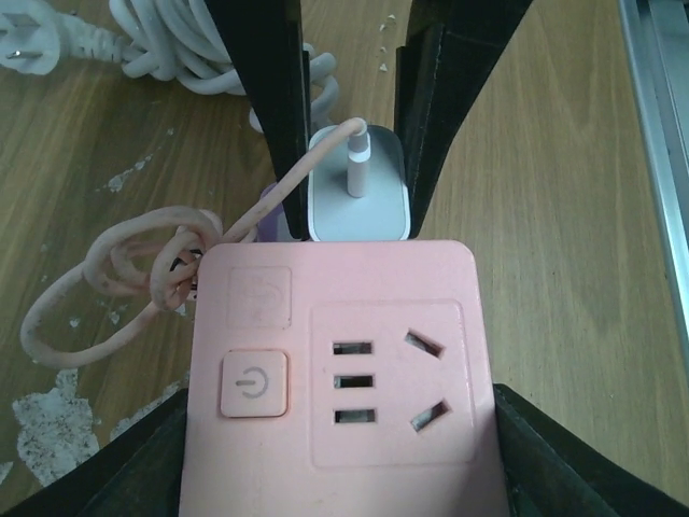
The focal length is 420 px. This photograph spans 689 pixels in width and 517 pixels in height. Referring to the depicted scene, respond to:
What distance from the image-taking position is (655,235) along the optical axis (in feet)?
0.653

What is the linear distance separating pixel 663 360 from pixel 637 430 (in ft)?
0.109

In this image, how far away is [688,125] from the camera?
0.226 metres

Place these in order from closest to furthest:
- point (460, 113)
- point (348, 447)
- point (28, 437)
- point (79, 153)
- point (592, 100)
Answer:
point (348, 447) → point (460, 113) → point (28, 437) → point (79, 153) → point (592, 100)

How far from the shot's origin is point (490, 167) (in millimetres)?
209

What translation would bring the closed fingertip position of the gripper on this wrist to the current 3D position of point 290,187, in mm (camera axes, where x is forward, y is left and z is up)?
(2, 13, 51)

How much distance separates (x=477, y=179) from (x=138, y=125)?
0.559ft

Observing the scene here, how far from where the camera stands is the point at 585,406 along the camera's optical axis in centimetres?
16.8

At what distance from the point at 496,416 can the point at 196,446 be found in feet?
0.183

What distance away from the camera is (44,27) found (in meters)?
0.185

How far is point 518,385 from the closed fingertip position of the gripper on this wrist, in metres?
0.104

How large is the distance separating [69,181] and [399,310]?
18.5 centimetres

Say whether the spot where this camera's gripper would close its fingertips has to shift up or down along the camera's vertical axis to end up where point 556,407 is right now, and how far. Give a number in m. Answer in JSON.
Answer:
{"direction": "down", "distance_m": 0.024}

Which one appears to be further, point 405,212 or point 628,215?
point 628,215

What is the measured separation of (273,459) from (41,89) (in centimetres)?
23.7

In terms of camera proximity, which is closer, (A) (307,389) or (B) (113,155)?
(A) (307,389)

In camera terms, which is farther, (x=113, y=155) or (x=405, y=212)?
(x=113, y=155)

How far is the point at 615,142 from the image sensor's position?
218 millimetres

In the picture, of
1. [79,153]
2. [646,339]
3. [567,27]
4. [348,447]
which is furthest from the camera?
[567,27]

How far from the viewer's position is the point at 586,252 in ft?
0.636

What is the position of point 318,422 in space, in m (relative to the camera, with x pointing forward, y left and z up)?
(0.076, 0.004, -0.029)

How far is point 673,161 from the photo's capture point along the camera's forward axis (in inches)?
8.52

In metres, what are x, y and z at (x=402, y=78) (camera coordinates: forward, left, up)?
(0.132, -0.019, 0.058)

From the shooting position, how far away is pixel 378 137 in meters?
0.121

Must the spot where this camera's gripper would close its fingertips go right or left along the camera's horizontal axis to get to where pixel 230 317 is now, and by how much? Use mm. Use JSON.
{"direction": "left", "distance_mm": 22}

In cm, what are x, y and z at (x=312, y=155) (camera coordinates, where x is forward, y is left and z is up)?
(9.7, 0.7, 2.5)

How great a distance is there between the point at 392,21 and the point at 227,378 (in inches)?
9.39
